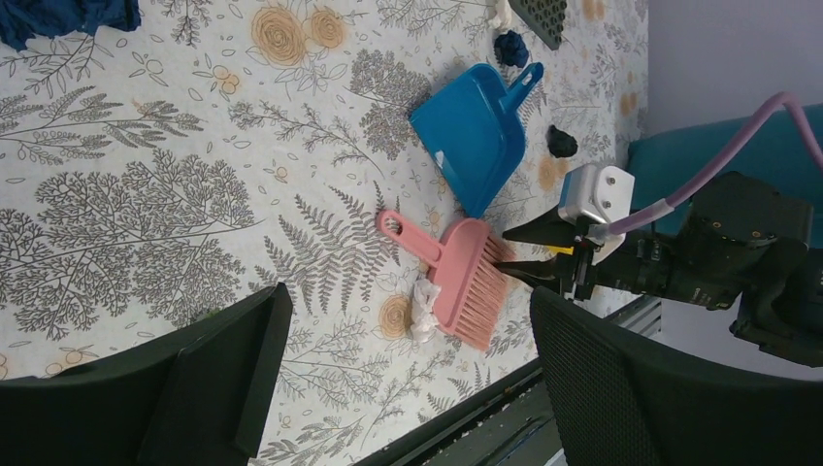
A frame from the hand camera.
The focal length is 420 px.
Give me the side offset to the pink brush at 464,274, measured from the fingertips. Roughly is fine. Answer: 5cm to the right.
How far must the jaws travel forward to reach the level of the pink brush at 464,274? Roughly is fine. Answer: 16cm.
